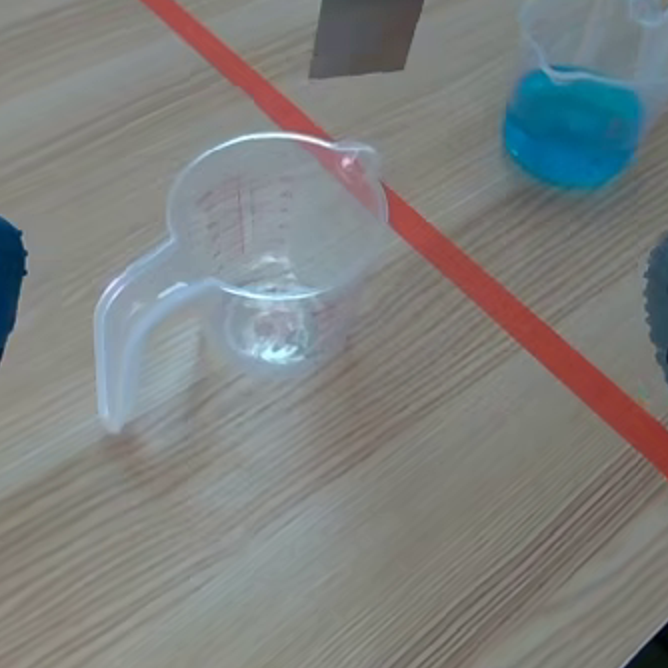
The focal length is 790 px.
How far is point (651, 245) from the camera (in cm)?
43.8
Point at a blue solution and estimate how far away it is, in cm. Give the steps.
Position in the image: (571, 135)
Edge pixels: (504, 122), (639, 140)
Size in the image = √((639 − 504)² + (140 − 122)²) = 136 px
Physical size ≈ 7.3 cm
Distance = focal length × physical size / size in the image = 790 × 7.3 / 136 = 42.4 cm
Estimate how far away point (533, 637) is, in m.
0.309
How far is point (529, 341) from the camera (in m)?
0.395
